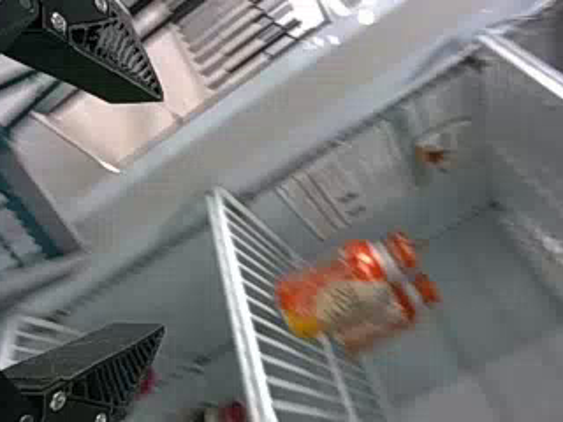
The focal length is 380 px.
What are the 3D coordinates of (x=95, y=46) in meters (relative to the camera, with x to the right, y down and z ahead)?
(-0.062, -0.055, 0.130)

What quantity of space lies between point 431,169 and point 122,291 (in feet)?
1.348

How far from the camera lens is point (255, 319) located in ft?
1.014

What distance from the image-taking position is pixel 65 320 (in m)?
0.488

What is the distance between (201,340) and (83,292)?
0.221m

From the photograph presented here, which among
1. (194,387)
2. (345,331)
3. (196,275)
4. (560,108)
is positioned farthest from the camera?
(194,387)

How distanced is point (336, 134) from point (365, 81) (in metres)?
0.059

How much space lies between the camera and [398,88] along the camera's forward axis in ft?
1.208

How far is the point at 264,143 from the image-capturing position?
37.5cm

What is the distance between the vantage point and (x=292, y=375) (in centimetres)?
32.2

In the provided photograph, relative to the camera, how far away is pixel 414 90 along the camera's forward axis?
0.375 meters

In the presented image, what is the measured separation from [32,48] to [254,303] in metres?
0.246

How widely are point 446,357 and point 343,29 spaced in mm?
440

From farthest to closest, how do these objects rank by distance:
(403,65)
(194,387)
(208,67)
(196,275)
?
(208,67)
(194,387)
(196,275)
(403,65)

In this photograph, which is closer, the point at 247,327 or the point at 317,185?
the point at 247,327

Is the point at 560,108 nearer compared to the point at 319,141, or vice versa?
the point at 560,108

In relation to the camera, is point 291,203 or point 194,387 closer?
point 291,203

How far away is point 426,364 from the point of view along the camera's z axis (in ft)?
1.702

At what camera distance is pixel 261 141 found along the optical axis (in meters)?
0.373

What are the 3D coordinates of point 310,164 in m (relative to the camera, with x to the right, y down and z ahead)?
(0.032, -0.050, 0.411)

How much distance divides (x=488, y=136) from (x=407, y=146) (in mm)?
102

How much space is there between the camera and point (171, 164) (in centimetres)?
36.4

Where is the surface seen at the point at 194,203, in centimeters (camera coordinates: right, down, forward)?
(-9.0, -0.8, 40.5)
